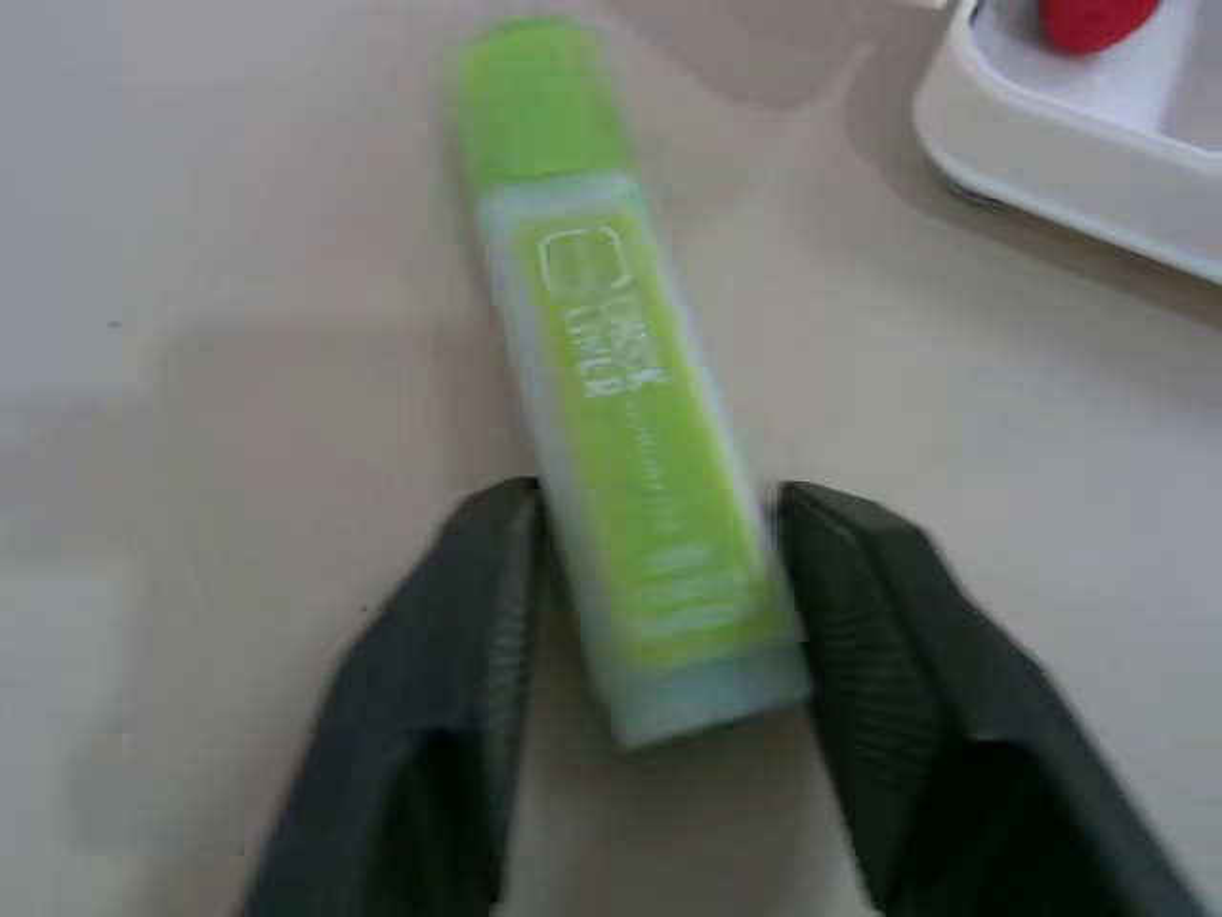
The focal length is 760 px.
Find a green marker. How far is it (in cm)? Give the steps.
Pixel: (623, 383)
Opposite edges: (521, 398), (702, 351)
Size in the image = √((702 − 521)² + (398 − 351)²) = 187 px
True size ≈ 2.5 cm
Depth = focal length × true size ÷ size in the image = 760 × 2.5 ÷ 187 = 10.2 cm
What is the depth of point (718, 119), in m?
0.132
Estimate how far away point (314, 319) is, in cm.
11.5
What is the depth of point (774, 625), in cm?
8.5
